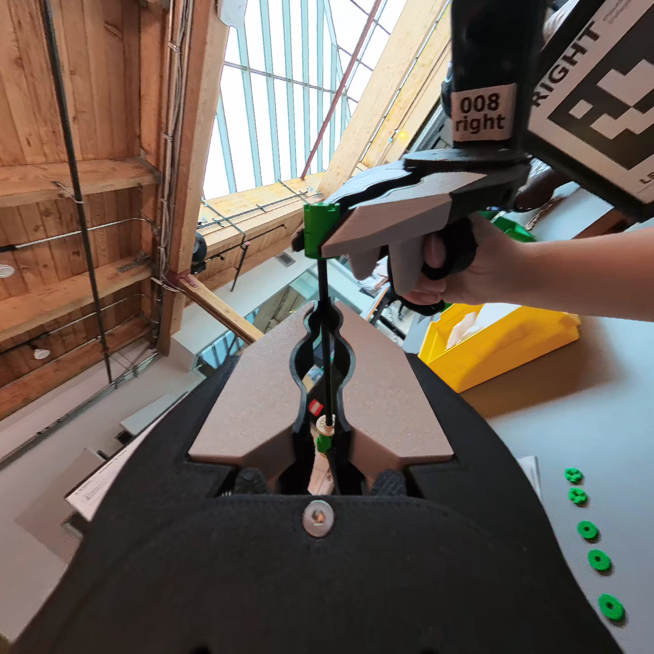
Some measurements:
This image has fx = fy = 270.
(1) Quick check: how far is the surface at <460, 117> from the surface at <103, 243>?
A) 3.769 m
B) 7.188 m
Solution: A
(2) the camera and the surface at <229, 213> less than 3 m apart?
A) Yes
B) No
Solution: B
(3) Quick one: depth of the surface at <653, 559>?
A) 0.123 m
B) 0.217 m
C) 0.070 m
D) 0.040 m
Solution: B
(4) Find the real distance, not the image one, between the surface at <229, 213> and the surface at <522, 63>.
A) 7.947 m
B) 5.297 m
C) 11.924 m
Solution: B
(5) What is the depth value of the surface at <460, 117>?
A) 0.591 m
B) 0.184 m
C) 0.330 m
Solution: B
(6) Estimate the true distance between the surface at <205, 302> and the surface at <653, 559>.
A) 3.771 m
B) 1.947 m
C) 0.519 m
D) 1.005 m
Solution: A
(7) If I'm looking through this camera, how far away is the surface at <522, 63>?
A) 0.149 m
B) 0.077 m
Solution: A
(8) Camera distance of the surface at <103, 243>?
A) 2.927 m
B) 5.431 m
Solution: A
